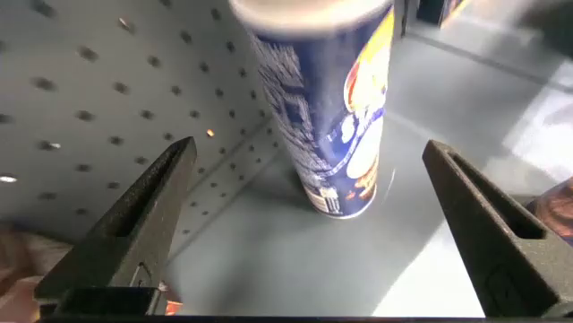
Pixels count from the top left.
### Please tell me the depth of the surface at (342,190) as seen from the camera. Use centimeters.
The z-distance from the camera to the surface at (342,190) is 21.1 centimeters.

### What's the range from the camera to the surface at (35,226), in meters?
The surface at (35,226) is at a depth of 0.175 meters.

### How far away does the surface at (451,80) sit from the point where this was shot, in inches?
In camera coordinates, the surface at (451,80) has a depth of 12.5 inches.

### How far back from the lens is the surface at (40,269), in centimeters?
Along the camera's viewing axis, the surface at (40,269) is 15.3 centimeters out.

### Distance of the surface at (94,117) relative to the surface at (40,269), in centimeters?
The distance separating the surface at (40,269) and the surface at (94,117) is roughly 8.5 centimeters.

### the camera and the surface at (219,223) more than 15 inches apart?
no

